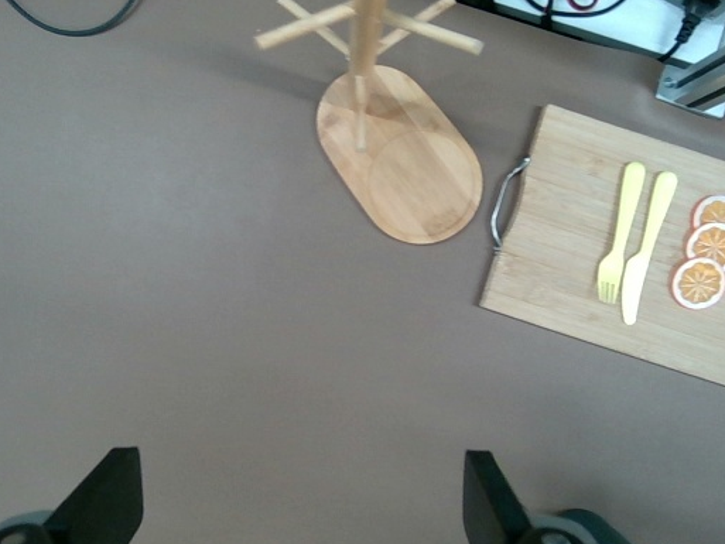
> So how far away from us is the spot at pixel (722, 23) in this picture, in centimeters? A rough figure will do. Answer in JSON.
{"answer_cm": 65}
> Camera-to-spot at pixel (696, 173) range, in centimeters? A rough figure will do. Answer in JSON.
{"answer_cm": 62}
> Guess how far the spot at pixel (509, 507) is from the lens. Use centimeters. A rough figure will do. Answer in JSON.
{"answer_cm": 12}
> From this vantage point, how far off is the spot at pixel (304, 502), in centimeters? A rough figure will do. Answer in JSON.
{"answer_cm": 62}
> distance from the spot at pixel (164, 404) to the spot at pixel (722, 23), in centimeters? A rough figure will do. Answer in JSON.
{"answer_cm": 78}
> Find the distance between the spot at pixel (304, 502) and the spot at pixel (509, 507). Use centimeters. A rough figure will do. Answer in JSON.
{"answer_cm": 55}
